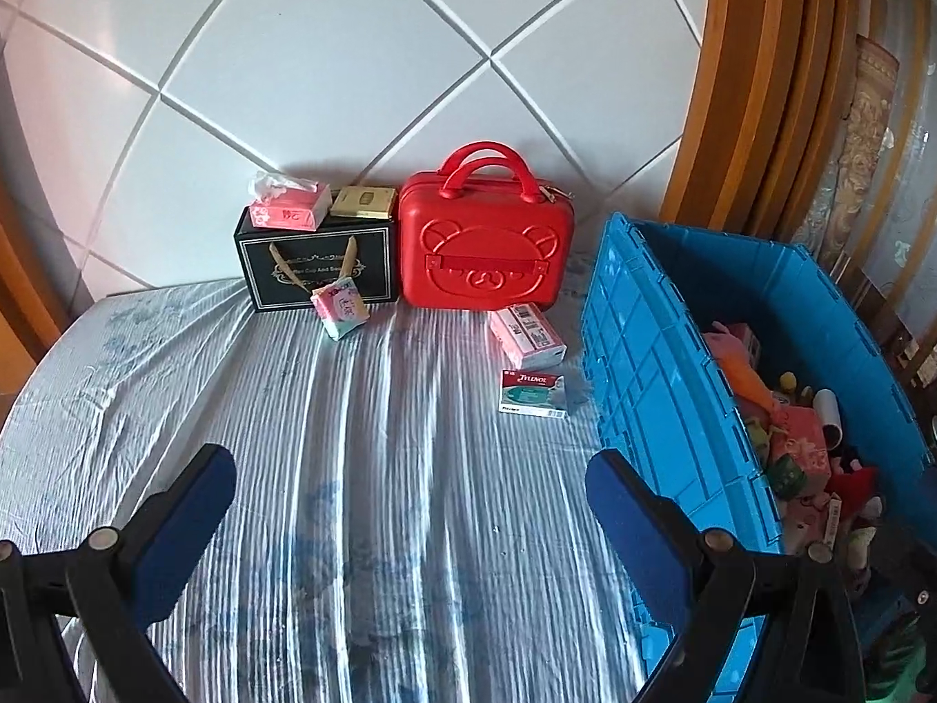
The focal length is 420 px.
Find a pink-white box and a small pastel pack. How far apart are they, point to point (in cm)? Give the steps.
Pink-white box: pixel (526, 334), depth ≈ 69.0 cm
Small pastel pack: pixel (341, 307), depth ≈ 72.9 cm
Offset across the image ≈ 31.8 cm
Depth offset = 72.9 - 69.0 = 3.9 cm
Total distance = √(offset across the image² + depth offset²) = √(31.8² + 3.9²) = 32.0 cm
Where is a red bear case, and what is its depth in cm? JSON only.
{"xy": [484, 250], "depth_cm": 68.1}
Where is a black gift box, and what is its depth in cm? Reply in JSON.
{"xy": [314, 264], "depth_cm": 74.2}
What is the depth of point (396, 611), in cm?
43.1
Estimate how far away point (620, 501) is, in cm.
9.0
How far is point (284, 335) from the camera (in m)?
0.762
